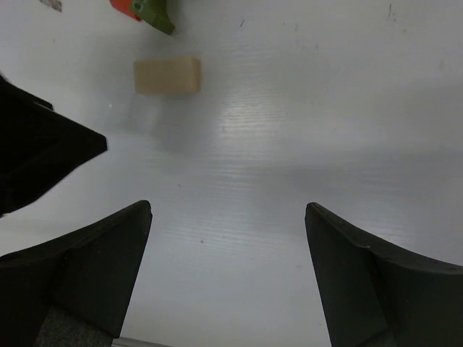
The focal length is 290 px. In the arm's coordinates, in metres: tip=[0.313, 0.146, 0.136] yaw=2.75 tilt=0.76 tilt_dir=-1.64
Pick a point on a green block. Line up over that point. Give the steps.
Green block: pixel (152, 11)
Going straight down, the gripper lands at: (269, 173)
Gap right in the image: about -0.092 m
Gap up in the image: about 0.136 m
Image right, in the arm's axes = (cos(yaw), sin(yaw)) = (cos(2.75), sin(2.75)) = (-0.924, 0.382)
Image up, in the arm's axes = (-sin(yaw), cos(yaw)) = (-0.382, -0.924)
Move = gap right * image right + gap up * image up = -0.092 * (-0.924, 0.382) + 0.136 * (-0.382, -0.924) = (0.033, -0.161) m
Target = tip + move = (0.313, 0.146) + (0.033, -0.161) = (0.346, -0.015) m
Distance to move = sqrt(0.033^2 + (-0.161)^2) = 0.164 m
Lined up before moving (within 0.02 m)? 0.164 >= 0.02, so no
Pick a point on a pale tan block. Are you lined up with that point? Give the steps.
Pale tan block: pixel (174, 75)
Going straight down, the gripper lands at: (269, 173)
Gap right in the image: about -0.083 m
Gap up in the image: about 0.087 m
Image right, in the arm's axes = (cos(yaw), sin(yaw)) = (cos(2.75), sin(2.75)) = (-0.924, 0.382)
Image up, in the arm's axes = (-sin(yaw), cos(yaw)) = (-0.382, -0.924)
Move = gap right * image right + gap up * image up = -0.083 * (-0.924, 0.382) + 0.087 * (-0.382, -0.924) = (0.043, -0.112) m
Target = tip + move = (0.313, 0.146) + (0.043, -0.112) = (0.356, 0.034) m
Distance to move = sqrt(0.043^2 + (-0.112)^2) = 0.120 m
Lined up (within 0.02 m)? 0.120 >= 0.02, so no
